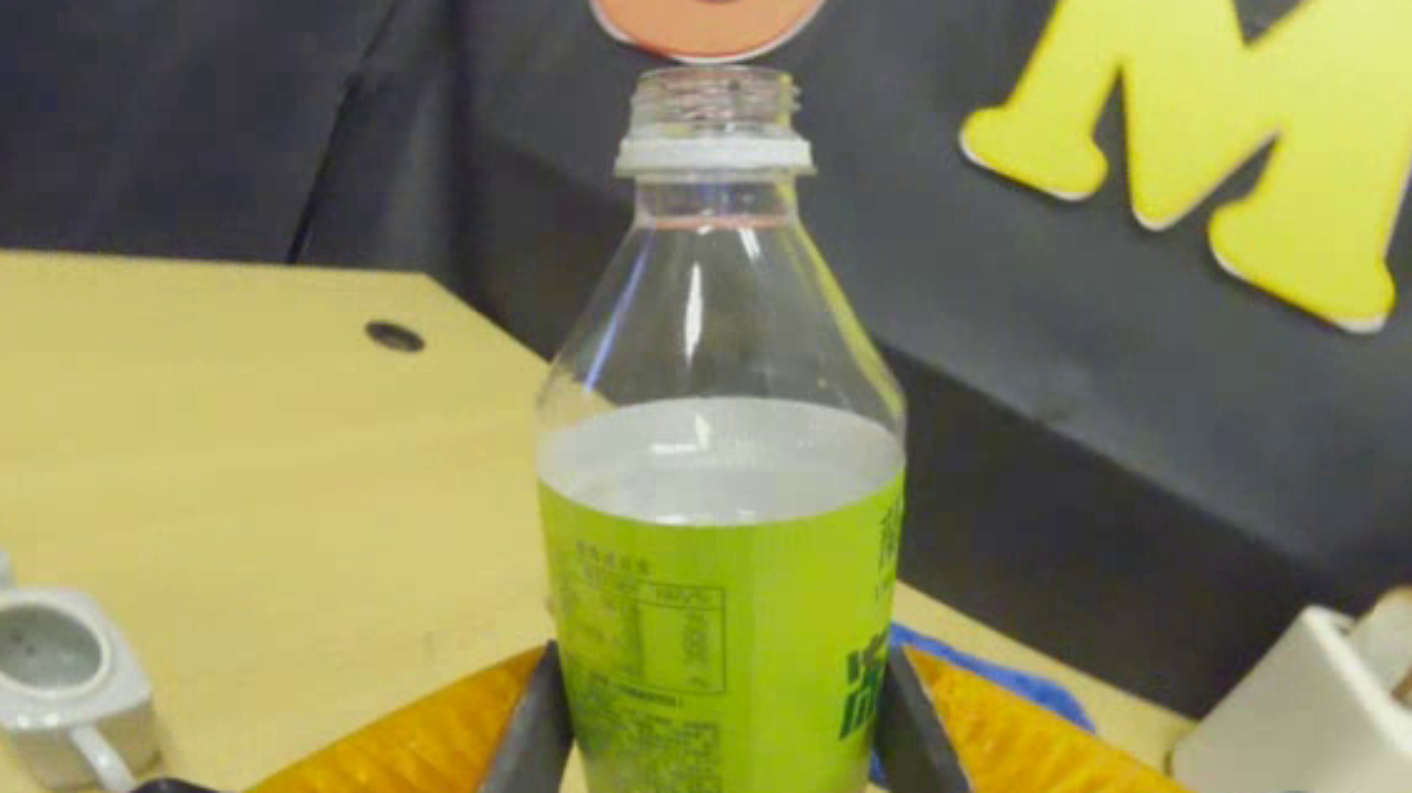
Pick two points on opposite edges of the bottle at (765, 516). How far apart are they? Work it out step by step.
True size ≈ 5.2 cm
Endpoints: (542, 516), (899, 516)
Size in pixels = 899 - 542 = 357 px
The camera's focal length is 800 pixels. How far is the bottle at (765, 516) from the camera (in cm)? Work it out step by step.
Distance from the camera = focal length · true size / size in pixels = 800 · 5.2 / 357 = 11.7 cm
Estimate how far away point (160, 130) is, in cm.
72.0
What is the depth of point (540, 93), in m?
0.803
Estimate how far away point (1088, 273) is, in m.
0.528
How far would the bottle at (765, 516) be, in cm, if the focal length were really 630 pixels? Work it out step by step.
Distance from the camera = focal length · true size / size in pixels = 630 · 5.2 / 357 = 9.2 cm
